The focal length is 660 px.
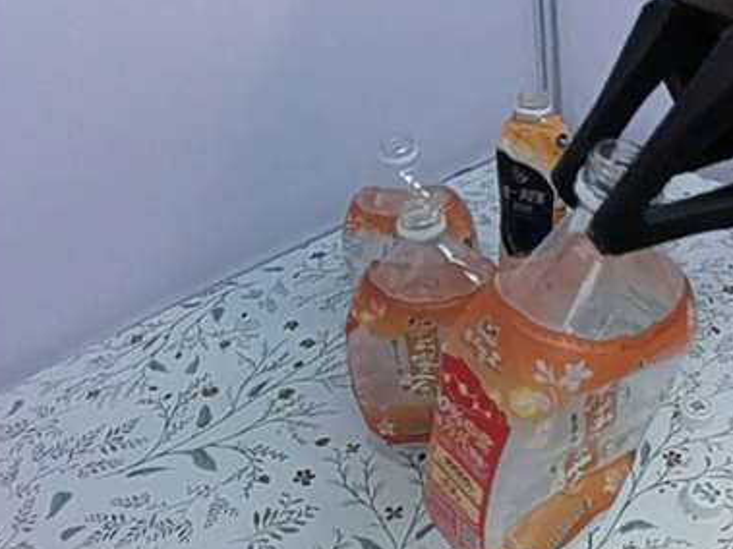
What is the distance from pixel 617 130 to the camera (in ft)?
0.697

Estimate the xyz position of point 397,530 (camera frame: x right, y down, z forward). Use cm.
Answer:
(2.0, 17.4, 42.6)

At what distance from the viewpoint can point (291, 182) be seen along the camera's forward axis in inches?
31.89

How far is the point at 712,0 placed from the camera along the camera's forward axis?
0.182m

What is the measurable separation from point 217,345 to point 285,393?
0.119 meters

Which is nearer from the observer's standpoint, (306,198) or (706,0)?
(706,0)

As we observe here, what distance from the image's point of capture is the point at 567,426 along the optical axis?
0.720ft

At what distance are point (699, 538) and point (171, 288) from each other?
605 mm

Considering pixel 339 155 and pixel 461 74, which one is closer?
pixel 339 155

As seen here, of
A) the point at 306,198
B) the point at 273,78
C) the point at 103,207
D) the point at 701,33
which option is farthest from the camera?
the point at 306,198

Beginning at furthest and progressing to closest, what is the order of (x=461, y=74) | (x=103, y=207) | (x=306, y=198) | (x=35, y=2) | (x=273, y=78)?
(x=461, y=74), (x=306, y=198), (x=273, y=78), (x=103, y=207), (x=35, y=2)

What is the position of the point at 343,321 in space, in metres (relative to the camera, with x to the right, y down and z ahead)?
(-0.023, 0.047, 0.657)

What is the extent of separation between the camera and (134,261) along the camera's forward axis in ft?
2.327

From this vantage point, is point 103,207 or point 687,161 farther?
point 103,207

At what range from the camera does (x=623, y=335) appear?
0.207m

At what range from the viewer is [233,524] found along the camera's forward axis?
1.466 feet

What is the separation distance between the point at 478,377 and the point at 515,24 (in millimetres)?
888

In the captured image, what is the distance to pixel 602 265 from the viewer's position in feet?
0.673

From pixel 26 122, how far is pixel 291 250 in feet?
1.163

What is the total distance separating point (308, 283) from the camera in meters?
0.733

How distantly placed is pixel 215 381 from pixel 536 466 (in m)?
0.421

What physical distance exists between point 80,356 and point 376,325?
39.7cm

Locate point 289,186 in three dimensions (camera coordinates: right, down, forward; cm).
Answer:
(-9.6, -10.9, 81.0)
